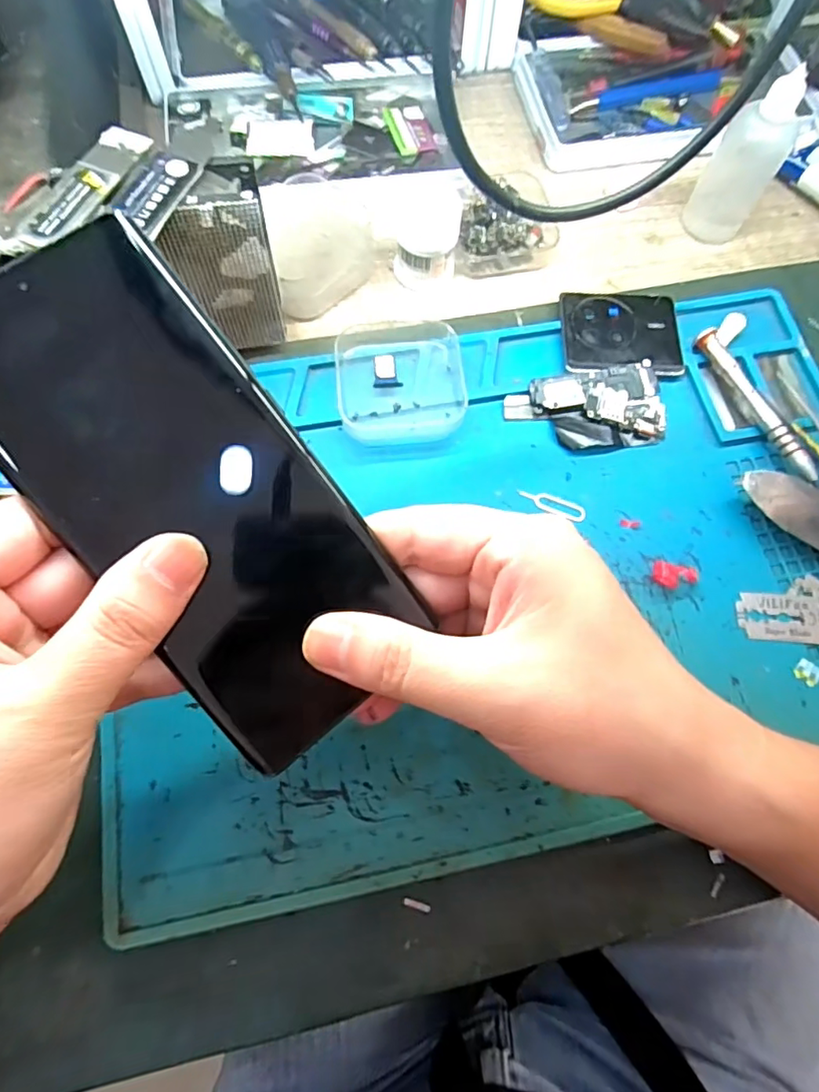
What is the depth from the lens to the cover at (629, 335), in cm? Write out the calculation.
Edge pixels: (560, 333), (679, 336)
Actual span parallel to the image plane ~ 6.4 cm
Span in the image = sqrt((679 - 560)**2 + (336 - 333)**2) = 119 px
Focal length ~ 560 px
Distance = focal length * actual span / span in the image = 560 * 6.4 / 119 = 30.1 cm
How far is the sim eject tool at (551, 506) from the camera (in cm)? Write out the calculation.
Edge pixels: (517, 492), (586, 516)
Actual span parallel to the image plane ~ 3.6 cm
Span in the image = sqrt((586 - 517)**2 + (516 - 492)**2) = 73 px
Distance = focal length * actual span / span in the image = 560 * 3.6 / 73 = 27.6 cm
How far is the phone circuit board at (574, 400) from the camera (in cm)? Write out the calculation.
Edge pixels: (504, 419), (659, 393)
Actual span parallel to the image plane ~ 8.1 cm
Span in the image = sqrt((659 - 504)**2 + (419 - 393)**2) = 157 px
Distance = focal length * actual span / span in the image = 560 * 8.1 / 157 = 28.9 cm
